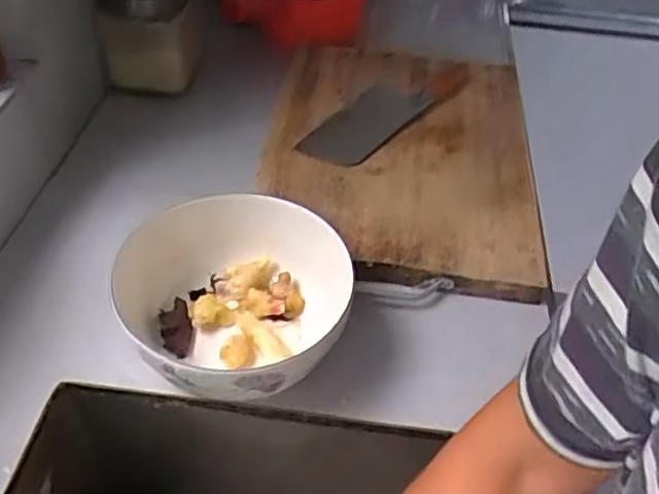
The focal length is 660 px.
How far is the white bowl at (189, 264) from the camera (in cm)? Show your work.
Endpoints: (111, 292), (353, 292)
Actual size: about 21.9 cm
Apparent size = 353 - 111 = 242 px
Depth = focal length * actual size / apparent size = 660 * 21.9 / 242 = 59.7 cm
